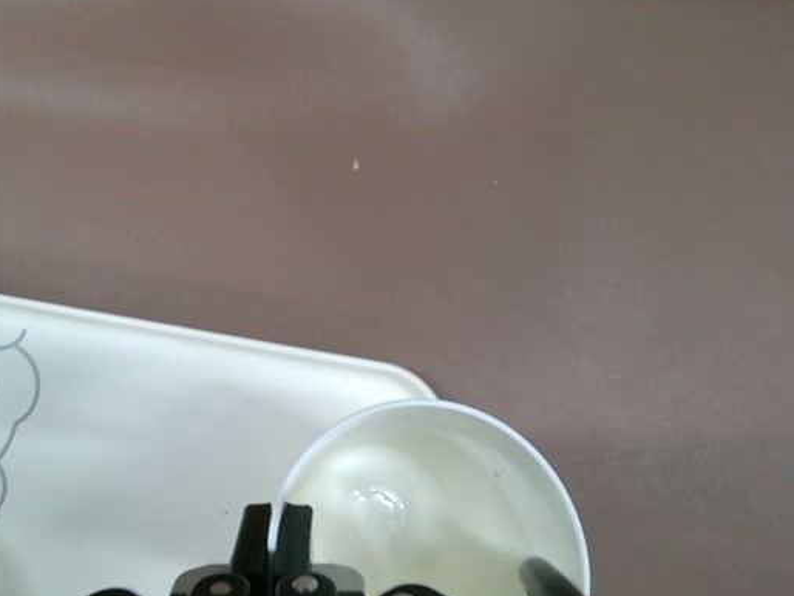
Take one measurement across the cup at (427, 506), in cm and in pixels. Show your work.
Physical size ≈ 7.6 cm
Edges: (294, 468), (588, 552)
Apparent size = √((588 - 294)² + (552 - 468)²) = 306 px
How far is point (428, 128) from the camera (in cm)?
27.9
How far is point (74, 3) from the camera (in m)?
0.296
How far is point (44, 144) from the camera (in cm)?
28.8
